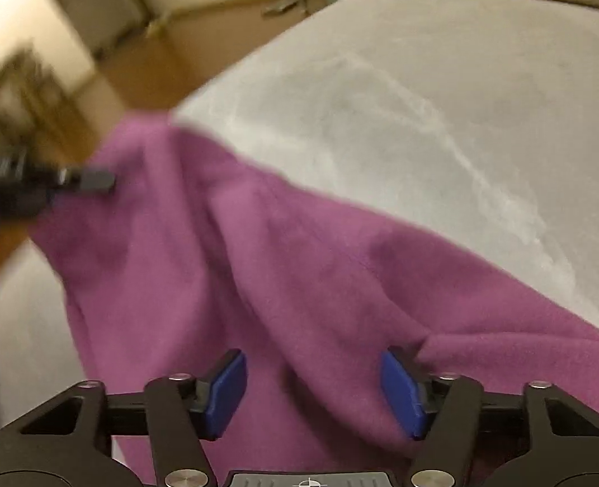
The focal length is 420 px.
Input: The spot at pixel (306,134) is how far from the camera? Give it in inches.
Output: 12.5 in, roughly.
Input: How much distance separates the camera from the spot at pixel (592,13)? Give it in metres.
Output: Roughly 0.291 m from the viewpoint.
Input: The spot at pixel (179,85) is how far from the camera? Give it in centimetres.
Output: Approximately 220.8 cm.
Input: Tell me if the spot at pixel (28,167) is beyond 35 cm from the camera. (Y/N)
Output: N
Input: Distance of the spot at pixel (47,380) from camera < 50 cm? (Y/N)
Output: Y
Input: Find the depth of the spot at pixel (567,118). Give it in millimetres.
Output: About 216 mm.
